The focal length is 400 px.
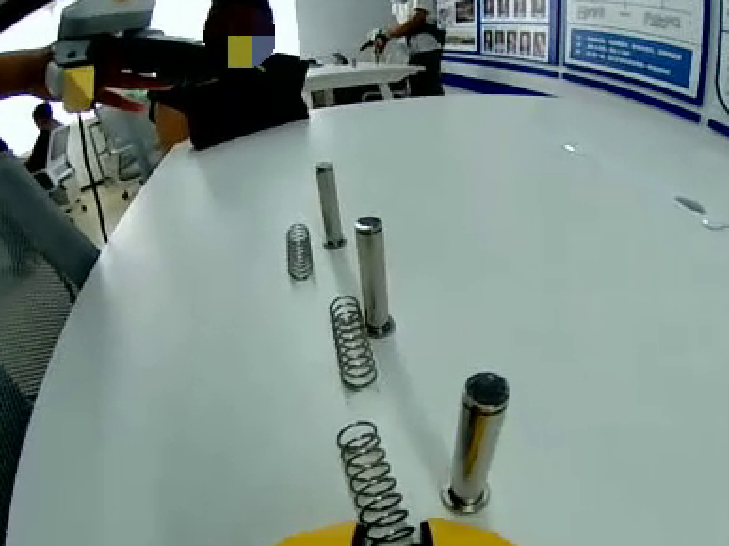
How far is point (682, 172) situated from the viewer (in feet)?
1.419

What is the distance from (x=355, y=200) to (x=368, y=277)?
0.588ft

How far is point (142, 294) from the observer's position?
0.255 m

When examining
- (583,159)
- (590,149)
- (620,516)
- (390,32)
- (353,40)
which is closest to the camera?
(620,516)

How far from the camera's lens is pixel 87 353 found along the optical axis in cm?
20.6

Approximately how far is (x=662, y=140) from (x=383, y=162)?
0.630 metres

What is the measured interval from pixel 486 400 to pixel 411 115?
66.9 cm

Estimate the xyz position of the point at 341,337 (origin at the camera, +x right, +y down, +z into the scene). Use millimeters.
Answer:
(-11, 31, 191)

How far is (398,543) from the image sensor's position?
0.105 m

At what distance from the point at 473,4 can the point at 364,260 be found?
4.197 m

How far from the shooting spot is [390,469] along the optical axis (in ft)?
0.426

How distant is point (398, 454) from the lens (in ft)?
0.443

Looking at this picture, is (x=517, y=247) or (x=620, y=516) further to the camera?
(x=517, y=247)

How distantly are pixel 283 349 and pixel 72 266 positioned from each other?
0.289 metres

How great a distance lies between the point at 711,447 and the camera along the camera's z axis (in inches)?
4.30

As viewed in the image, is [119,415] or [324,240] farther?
[324,240]

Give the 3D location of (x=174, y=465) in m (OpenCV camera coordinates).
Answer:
(-0.081, 0.076, 0.136)

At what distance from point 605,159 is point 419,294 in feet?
1.338

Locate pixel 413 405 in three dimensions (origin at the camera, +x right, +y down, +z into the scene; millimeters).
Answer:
(20, 54, 154)

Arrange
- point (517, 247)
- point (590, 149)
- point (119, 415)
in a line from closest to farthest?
point (119, 415), point (517, 247), point (590, 149)

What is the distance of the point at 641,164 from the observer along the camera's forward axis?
44.0 cm

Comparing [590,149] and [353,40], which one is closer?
[590,149]

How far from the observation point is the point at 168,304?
0.785ft
